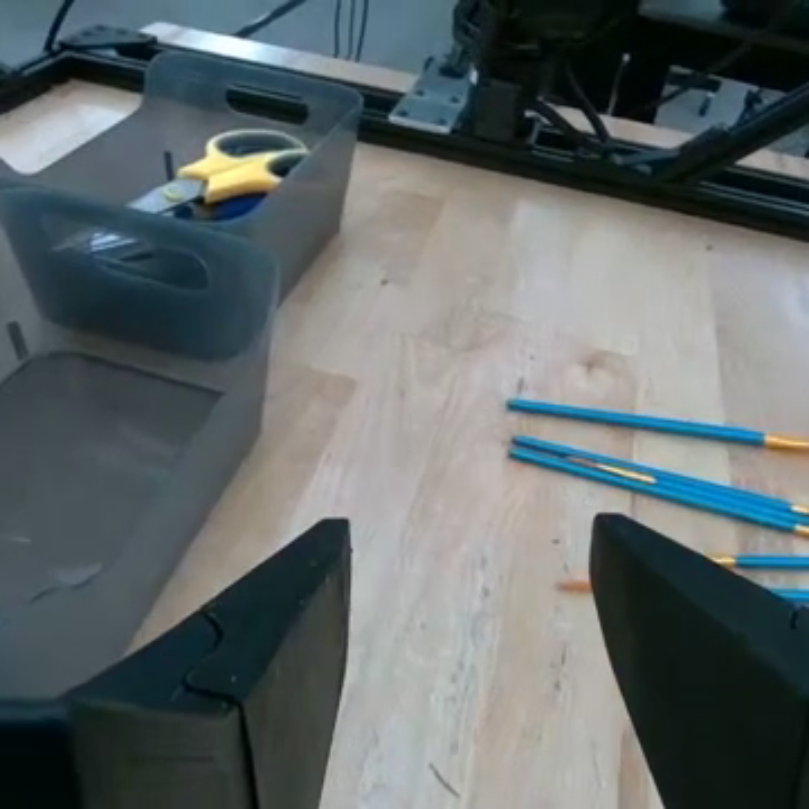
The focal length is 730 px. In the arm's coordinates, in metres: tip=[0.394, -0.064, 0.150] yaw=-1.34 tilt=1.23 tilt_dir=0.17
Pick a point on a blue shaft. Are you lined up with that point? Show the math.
Blue shaft: pixel (704, 430)
Going straight down, the gripper lands: below the image
Gap right in the image: about 0.165 m
Gap up in the image: about 0.203 m
Image right, in the arm's axes = (cos(yaw), sin(yaw)) = (cos(-1.34), sin(-1.34)) = (0.229, -0.973)
Image up, in the arm's axes = (-sin(yaw), cos(yaw)) = (0.973, 0.229)
Move = gap right * image right + gap up * image up = 0.165 * (0.229, -0.973) + 0.203 * (0.973, 0.229) = (0.235, -0.114) m
Target = tip + move = (0.394, -0.064) + (0.235, -0.114) = (0.629, -0.178) m
Length of the move = sqrt(0.235^2 + (-0.114)^2) = 0.261 m
Lined up (within 0.02 m)? 0.261 >= 0.02, so no
